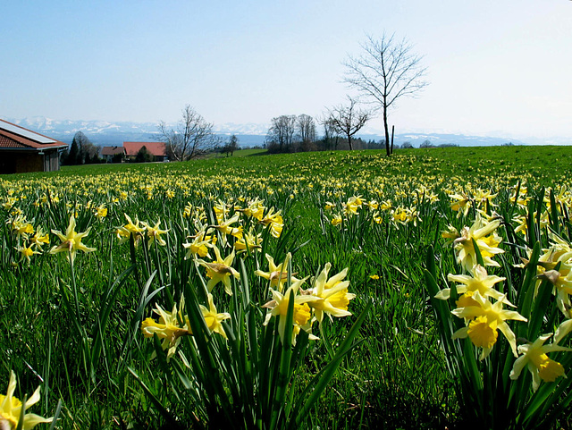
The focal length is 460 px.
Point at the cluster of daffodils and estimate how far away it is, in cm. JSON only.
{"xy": [277, 279], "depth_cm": 48.7}
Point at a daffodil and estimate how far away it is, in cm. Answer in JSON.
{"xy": [486, 323], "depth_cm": 47.6}
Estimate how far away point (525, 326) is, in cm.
48.7
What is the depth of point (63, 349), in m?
0.52
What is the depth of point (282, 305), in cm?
47.6
